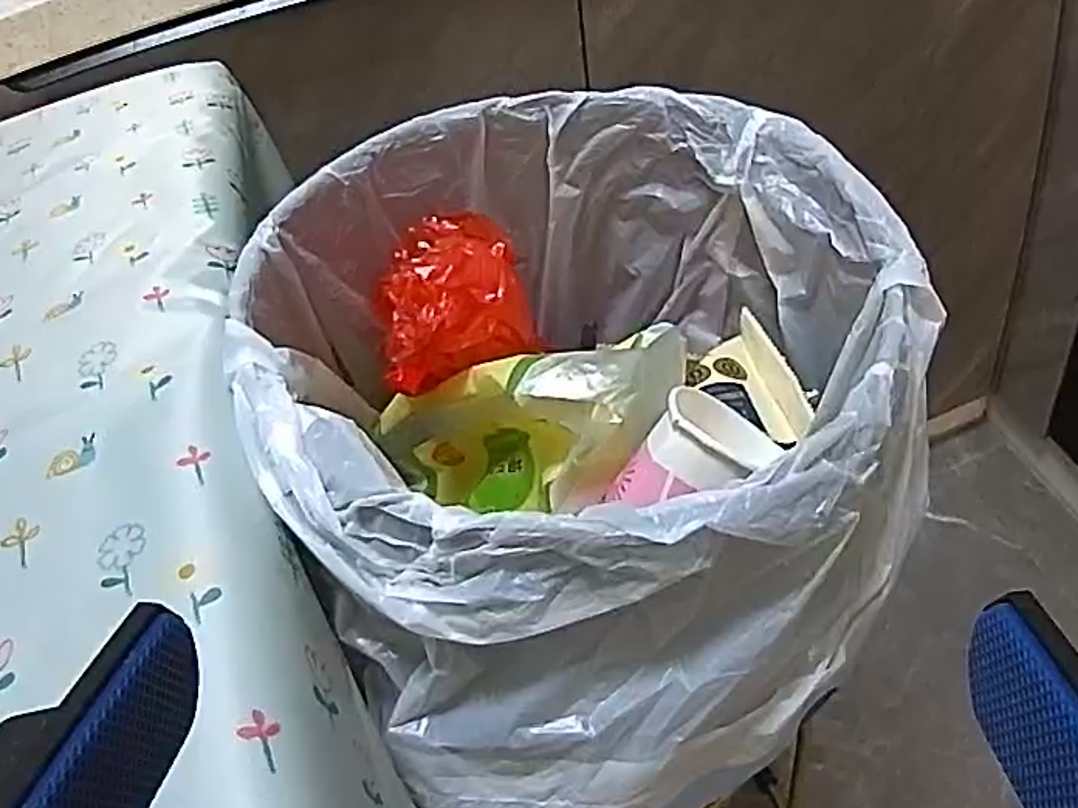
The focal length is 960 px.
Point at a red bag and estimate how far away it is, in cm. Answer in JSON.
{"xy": [445, 301], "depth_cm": 38.5}
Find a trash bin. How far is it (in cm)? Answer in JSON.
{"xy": [583, 677], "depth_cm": 27.8}
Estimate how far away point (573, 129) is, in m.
0.429
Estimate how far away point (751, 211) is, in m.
0.401
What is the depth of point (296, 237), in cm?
37.4
